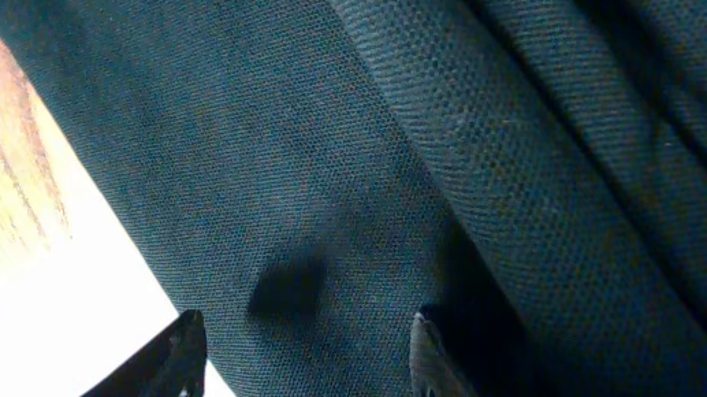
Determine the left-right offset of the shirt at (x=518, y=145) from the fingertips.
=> right: 1.3 inches
